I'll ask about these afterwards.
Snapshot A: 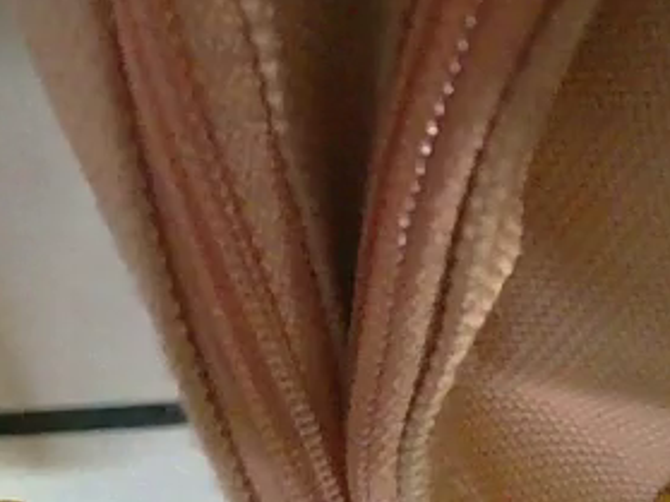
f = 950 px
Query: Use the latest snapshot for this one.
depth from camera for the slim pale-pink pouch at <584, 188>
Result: 70 mm.
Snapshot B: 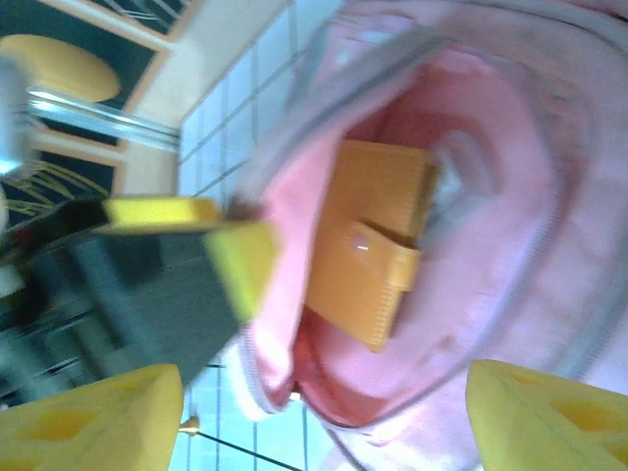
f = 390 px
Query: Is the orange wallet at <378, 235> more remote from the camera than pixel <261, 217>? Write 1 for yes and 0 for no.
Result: 1
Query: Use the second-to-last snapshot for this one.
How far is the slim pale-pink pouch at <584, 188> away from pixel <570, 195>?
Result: 1 mm.
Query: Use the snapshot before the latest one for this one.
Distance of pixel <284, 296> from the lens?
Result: 71 mm.
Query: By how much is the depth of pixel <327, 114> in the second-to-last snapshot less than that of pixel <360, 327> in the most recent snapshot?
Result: 143 mm.
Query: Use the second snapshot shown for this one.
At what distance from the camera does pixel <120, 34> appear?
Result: 603 mm.
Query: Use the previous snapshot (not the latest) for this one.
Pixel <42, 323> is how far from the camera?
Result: 90 mm.
